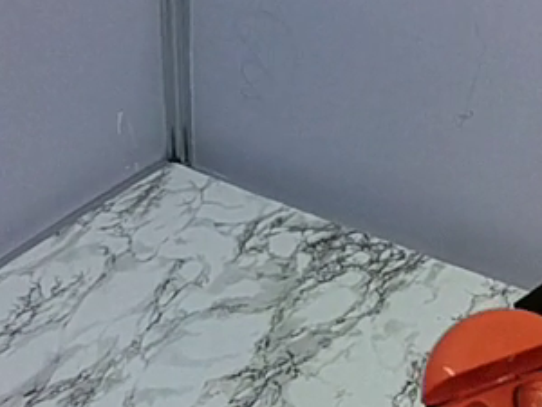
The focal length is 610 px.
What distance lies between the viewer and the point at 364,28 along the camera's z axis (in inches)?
28.71

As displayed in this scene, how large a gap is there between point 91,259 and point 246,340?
239mm

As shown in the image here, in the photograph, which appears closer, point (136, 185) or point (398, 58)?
point (398, 58)

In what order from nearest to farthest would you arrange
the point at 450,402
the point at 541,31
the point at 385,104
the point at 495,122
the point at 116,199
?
the point at 450,402, the point at 541,31, the point at 495,122, the point at 385,104, the point at 116,199

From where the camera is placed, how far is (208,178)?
90.6cm

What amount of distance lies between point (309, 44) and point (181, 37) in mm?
218

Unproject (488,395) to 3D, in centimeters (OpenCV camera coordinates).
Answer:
(5.6, 5.2, 15.0)

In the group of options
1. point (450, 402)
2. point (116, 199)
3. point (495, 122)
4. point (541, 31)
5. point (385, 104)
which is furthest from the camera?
point (116, 199)

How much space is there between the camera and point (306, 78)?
2.657 feet

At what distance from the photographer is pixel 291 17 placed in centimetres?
78.1

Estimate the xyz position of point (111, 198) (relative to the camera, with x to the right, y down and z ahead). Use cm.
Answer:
(-23.0, -0.7, 85.8)

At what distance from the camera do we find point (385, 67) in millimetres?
735

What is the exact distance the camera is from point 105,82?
821 millimetres

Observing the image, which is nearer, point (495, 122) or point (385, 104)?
point (495, 122)

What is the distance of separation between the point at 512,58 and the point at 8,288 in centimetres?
64.8

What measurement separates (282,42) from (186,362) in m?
0.441

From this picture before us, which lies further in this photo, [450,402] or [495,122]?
[495,122]

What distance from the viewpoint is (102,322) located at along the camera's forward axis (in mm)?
646

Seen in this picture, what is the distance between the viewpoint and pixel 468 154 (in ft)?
2.365

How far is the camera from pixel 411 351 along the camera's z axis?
1.987ft

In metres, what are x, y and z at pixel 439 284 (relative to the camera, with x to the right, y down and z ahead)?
(0.197, 0.097, 0.695)

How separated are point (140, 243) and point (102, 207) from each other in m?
0.110

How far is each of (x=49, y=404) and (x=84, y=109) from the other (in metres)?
0.408
